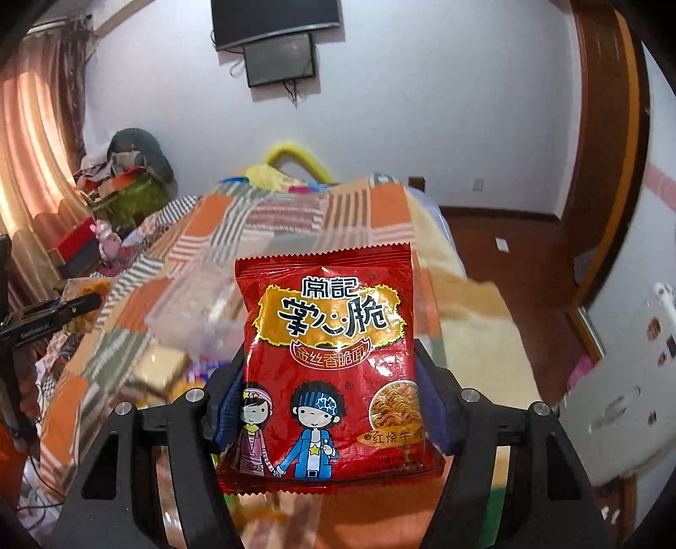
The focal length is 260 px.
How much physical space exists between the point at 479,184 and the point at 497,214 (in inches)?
11.87

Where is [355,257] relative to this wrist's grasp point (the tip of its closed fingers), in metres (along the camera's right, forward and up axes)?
(0.011, 0.001, 0.048)

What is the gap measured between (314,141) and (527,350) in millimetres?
1600

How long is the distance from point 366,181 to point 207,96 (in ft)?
4.411

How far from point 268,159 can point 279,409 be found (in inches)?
66.22

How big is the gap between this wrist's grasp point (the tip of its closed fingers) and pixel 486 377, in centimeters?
18.4

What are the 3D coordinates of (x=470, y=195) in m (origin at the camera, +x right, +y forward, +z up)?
(0.993, 1.597, 0.605)

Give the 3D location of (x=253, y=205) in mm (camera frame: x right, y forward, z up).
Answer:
(-226, 720, 221)

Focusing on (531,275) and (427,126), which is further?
(427,126)

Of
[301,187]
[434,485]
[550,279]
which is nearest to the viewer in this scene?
[434,485]

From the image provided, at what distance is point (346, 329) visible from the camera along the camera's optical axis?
0.107m

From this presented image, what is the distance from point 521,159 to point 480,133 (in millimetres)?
405

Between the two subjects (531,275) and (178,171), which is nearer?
(531,275)

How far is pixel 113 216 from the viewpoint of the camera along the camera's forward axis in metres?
1.267

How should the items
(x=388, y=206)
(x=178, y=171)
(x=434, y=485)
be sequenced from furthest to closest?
(x=178, y=171) → (x=388, y=206) → (x=434, y=485)

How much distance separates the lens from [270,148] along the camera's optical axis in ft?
4.861

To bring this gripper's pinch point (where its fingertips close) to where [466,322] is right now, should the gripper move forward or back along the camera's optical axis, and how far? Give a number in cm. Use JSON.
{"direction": "forward", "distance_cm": 13.3}

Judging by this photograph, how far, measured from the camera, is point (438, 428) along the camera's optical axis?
7.0 cm

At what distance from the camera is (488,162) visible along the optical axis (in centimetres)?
141.6

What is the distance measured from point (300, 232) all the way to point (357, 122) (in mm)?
1122

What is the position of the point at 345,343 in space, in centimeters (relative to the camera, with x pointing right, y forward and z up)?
(0.6, 10.3, -2.5)

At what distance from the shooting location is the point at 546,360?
0.793m

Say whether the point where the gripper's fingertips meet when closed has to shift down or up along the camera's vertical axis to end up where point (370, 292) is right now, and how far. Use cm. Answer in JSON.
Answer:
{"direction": "up", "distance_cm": 3.1}

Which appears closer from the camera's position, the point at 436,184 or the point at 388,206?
the point at 388,206

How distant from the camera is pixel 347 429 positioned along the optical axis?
8.3 cm

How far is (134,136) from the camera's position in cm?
122.5

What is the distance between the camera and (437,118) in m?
1.276
